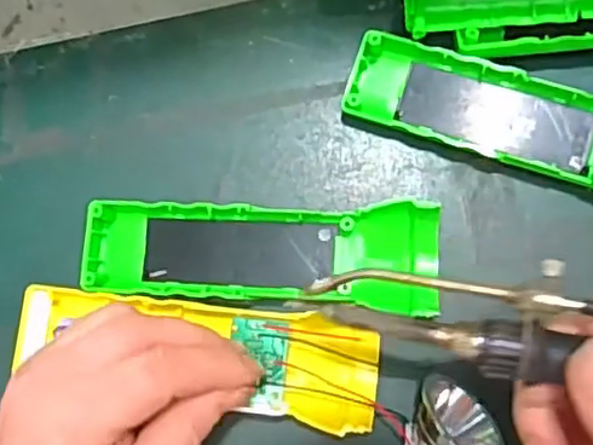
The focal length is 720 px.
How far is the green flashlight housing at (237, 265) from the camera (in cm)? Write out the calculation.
Edges: (80, 256), (438, 256)
Physical size ~ 16.8 cm
Size in pixels = 438 - 80 = 358 px
Distance from the camera = focal length * physical size / size in pixels = 720 * 16.8 / 358 = 33.8 cm
